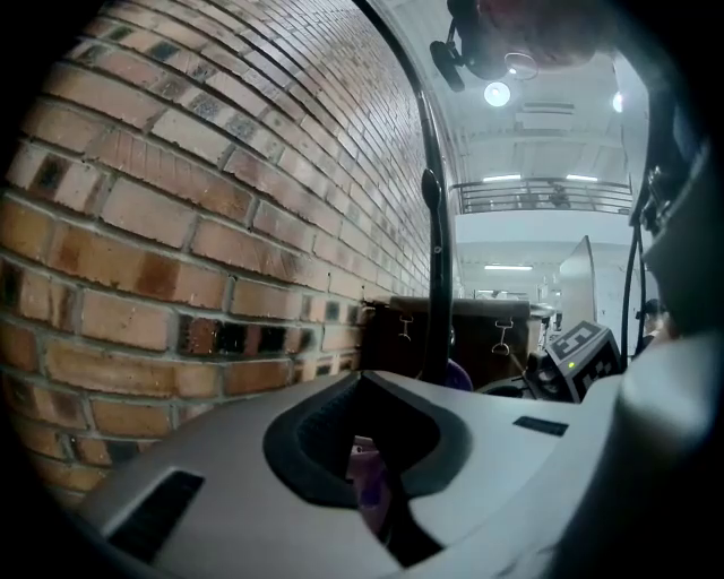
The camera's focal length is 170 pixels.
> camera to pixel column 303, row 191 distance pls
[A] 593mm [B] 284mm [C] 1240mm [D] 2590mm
B
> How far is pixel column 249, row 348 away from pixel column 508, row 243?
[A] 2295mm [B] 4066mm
B
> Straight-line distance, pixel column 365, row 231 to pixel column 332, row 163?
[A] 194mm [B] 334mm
A
